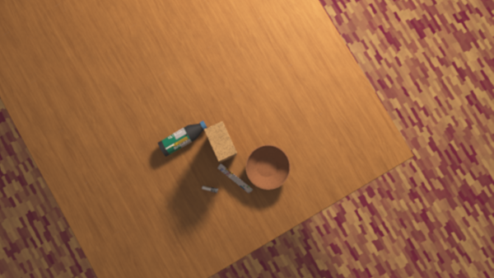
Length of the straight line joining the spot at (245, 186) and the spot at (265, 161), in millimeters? 107
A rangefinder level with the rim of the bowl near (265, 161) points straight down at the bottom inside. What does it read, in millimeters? 52
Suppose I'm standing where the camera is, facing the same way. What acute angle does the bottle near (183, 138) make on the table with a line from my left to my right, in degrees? 30
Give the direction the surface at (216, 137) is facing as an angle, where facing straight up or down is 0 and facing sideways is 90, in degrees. 0
